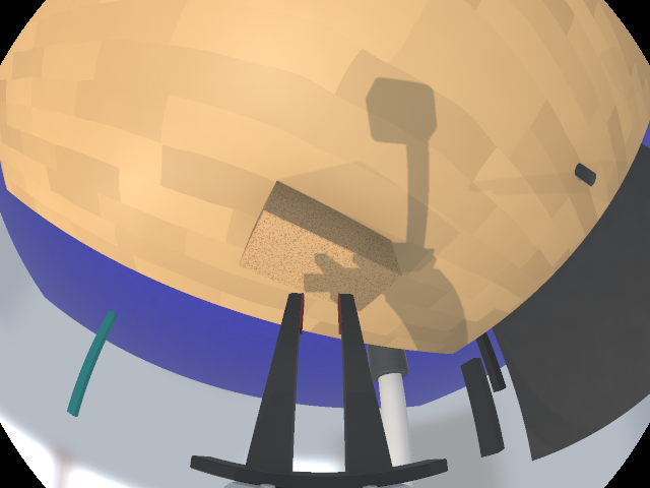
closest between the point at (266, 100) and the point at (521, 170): The point at (266, 100)
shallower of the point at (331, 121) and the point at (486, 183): The point at (331, 121)
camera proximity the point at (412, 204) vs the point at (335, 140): The point at (335, 140)
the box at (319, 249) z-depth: 0.166 meters
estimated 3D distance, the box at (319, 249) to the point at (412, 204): 0.098 meters
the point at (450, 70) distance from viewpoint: 0.120 meters
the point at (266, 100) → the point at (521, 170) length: 0.245 meters
